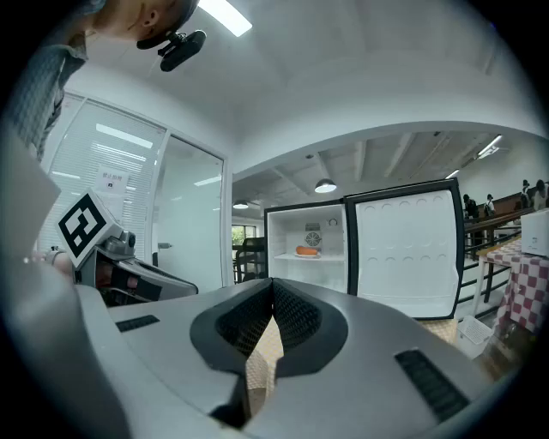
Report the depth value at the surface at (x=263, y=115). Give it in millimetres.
That's 1949 millimetres.
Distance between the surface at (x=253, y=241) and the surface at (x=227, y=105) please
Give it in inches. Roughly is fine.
About 104 inches.
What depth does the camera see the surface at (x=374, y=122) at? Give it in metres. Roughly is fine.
1.04 metres from the camera.
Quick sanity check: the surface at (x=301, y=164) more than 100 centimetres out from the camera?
yes
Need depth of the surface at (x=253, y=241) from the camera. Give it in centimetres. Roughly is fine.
Roughly 151 centimetres.
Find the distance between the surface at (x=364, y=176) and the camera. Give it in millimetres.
About 3737 millimetres.
